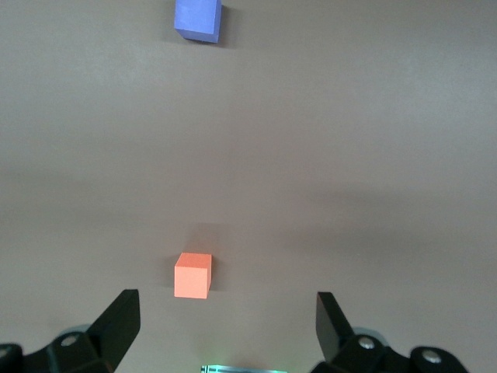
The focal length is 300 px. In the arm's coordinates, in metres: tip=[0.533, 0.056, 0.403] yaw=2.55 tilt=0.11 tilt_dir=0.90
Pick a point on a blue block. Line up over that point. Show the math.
Blue block: pixel (197, 17)
Spot straight below the gripper: (244, 171)
Offset right in the picture ~ -0.065 m
Offset up in the picture ~ 0.243 m
Picture right, in the arm's axes = (cos(yaw), sin(yaw)) = (cos(2.55), sin(2.55)) = (-0.830, 0.558)
Picture up, in the arm's axes = (-sin(yaw), cos(yaw)) = (-0.558, -0.830)
Move = offset right * picture right + offset up * picture up = -0.065 * (-0.830, 0.558) + 0.243 * (-0.558, -0.830) = (-0.082, -0.238) m
New position = tip + move = (0.533, 0.056) + (-0.082, -0.238) = (0.451, -0.182) m
Distance to move = sqrt((-0.082)**2 + (-0.238)**2) = 0.252 m
Lined up already (within 0.02 m)? 0.252 >= 0.02, so no
